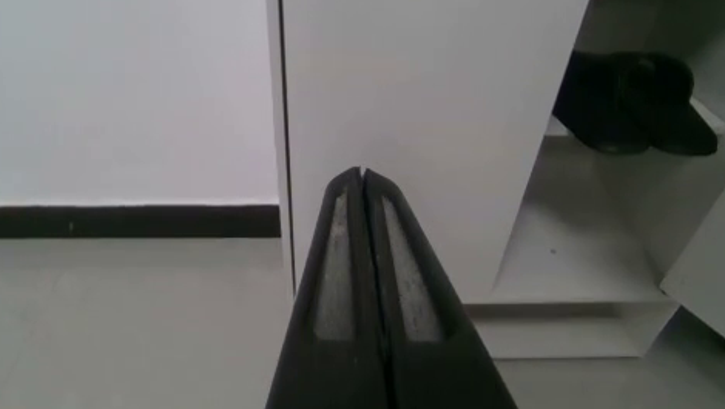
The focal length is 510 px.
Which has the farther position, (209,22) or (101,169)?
(101,169)

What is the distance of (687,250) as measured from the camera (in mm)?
616

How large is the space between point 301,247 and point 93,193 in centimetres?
46.6

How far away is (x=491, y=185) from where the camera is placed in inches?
20.27

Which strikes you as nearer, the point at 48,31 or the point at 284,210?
the point at 284,210

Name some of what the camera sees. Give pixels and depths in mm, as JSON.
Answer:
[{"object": "floor", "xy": [60, 341], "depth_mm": 703}, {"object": "black slippers", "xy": [631, 101], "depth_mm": 579}]

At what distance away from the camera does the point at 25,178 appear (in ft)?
2.512

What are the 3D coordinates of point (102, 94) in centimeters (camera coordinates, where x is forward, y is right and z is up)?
(69.0, -37.0, 15.6)

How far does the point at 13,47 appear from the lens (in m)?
0.637

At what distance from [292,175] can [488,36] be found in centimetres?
20.5

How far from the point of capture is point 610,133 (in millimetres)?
532

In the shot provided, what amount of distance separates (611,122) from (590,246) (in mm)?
230

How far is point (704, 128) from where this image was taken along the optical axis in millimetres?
547

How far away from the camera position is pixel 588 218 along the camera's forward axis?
2.500 feet

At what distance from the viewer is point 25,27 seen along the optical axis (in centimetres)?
62.3

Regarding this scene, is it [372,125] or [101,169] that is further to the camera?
[101,169]

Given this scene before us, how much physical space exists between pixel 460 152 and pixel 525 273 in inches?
10.45

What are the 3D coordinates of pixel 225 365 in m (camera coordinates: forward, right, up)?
(0.697, -0.193, -0.226)
